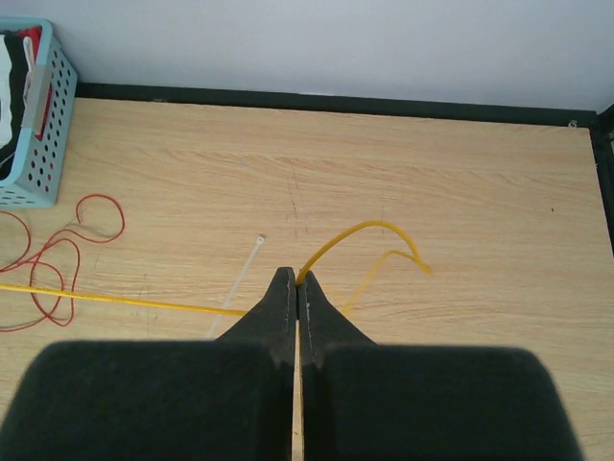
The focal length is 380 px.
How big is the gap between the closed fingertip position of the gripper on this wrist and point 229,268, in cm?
28.9

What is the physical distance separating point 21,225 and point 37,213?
2.2 centimetres

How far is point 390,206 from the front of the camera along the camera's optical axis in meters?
0.447

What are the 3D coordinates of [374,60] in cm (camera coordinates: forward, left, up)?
(45.5, -8.0, 20.9)

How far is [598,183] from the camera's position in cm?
45.9

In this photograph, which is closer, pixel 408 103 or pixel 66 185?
pixel 66 185

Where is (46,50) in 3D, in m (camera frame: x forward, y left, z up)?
(0.413, 0.291, 0.202)

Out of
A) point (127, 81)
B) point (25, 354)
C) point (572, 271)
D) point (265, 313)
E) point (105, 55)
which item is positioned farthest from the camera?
point (127, 81)

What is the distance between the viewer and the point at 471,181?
458mm

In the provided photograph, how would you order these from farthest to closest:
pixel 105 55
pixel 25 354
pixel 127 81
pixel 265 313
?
pixel 127 81 > pixel 105 55 > pixel 25 354 > pixel 265 313

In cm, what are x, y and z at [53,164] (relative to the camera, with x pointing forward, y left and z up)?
(43.5, 29.9, 7.9)

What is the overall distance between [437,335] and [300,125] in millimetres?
298

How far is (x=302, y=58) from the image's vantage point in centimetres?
46.0

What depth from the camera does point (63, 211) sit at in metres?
0.441

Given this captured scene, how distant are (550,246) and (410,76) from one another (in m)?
0.267

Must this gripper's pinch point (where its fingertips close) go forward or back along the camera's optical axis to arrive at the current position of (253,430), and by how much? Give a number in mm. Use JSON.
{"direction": "back", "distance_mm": 111}

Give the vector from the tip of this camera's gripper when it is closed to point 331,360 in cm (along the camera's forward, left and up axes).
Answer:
(-11.3, -0.8, 0.6)

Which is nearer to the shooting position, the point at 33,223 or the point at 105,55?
the point at 33,223

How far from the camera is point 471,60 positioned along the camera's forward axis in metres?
0.446

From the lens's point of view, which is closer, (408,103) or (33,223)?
(33,223)

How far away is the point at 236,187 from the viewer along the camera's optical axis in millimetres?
453

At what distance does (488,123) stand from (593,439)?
0.368 meters

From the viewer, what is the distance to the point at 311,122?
0.480m

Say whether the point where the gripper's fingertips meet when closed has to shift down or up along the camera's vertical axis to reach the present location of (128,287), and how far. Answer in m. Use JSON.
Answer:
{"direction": "down", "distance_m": 0.043}

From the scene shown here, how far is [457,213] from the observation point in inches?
17.55

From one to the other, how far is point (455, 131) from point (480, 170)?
6.1 centimetres

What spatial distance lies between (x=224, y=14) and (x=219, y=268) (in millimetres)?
277
